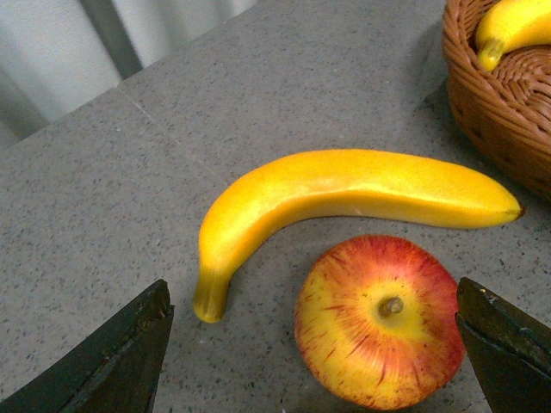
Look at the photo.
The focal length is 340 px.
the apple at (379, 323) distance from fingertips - 4.3 cm
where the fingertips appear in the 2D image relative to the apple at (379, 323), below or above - above
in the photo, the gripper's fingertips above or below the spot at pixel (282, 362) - above
